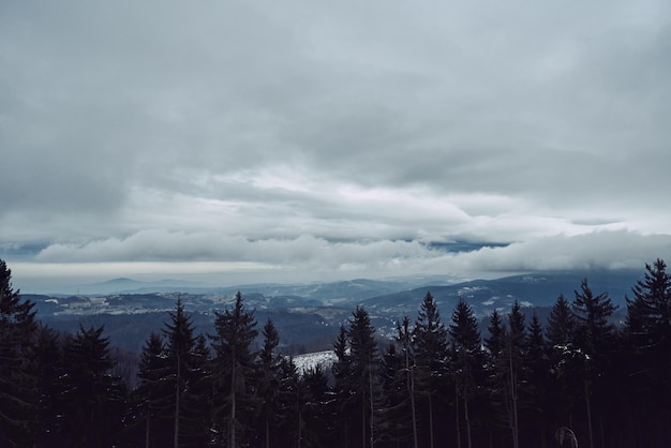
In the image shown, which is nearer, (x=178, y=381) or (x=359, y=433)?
(x=178, y=381)

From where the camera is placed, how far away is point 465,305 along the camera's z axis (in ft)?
167

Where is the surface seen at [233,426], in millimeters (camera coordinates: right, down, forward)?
(-8029, 15848, 34562)

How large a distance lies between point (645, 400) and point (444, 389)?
21.0m

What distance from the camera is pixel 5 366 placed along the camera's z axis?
1234 inches

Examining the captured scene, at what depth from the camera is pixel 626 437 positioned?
165 ft

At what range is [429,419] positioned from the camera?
51531 millimetres

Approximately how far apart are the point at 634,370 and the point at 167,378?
46.1 m

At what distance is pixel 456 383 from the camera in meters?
46.7

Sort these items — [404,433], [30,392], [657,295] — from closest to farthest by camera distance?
1. [30,392]
2. [657,295]
3. [404,433]

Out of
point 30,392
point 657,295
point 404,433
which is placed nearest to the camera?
point 30,392

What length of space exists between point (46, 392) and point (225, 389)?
18644 mm

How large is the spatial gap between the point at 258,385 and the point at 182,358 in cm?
763

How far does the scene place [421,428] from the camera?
52781 millimetres

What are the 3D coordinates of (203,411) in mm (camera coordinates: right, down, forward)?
(-12467, 17616, 41500)

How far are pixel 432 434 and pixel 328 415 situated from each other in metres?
11.8

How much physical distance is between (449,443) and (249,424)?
24.6 m

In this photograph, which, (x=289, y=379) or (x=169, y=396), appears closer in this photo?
(x=169, y=396)

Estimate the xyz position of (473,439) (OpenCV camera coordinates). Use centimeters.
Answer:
(1704, 2671, 5450)

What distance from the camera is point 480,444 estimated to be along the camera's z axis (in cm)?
5438

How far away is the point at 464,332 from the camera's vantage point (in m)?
49.2

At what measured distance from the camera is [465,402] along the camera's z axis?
46.5m

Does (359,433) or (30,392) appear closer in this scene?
(30,392)
